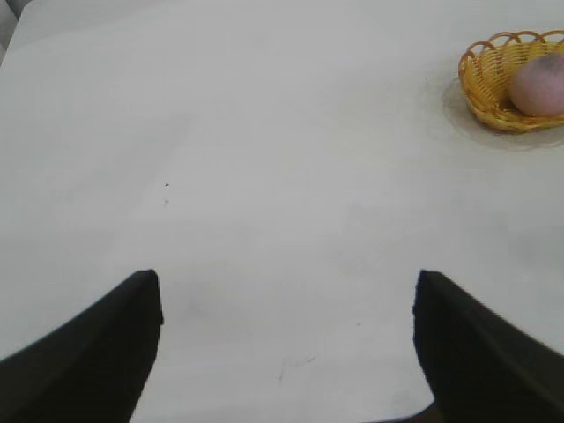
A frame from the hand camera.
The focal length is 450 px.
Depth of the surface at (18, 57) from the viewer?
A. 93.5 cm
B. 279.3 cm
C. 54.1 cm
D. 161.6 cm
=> C
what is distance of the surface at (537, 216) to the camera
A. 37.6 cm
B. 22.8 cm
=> A
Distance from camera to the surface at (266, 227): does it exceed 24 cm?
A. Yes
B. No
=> A
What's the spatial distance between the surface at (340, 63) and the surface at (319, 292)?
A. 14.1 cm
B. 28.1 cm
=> B
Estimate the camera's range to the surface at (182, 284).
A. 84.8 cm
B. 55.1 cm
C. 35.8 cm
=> C
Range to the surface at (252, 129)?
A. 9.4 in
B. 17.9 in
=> B
